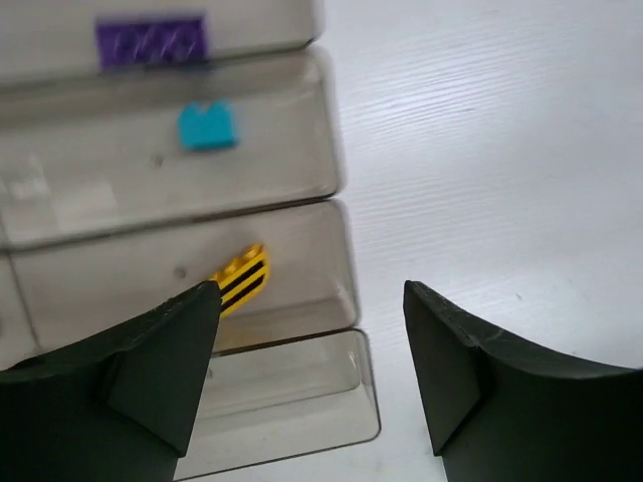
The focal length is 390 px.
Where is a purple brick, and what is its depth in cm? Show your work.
Pixel: (168, 39)
Opposite edges: (98, 43), (206, 39)
Size in pixels = sqrt((206 - 98)^2 + (43 - 39)^2) = 108 px
Actual size: about 6.2 cm
Depth = focal length * actual size / size in pixels = 390 * 6.2 / 108 = 22.4 cm
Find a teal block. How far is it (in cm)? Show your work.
Pixel: (204, 128)
Opposite edges: (178, 128), (233, 124)
Size in pixels = sqrt((233 - 178)^2 + (128 - 124)^2) = 55 px
Actual size: about 3.2 cm
Depth = focal length * actual size / size in pixels = 390 * 3.2 / 55 = 22.7 cm
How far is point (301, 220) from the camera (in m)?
0.28
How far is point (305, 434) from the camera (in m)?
0.31
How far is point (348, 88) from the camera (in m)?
0.27
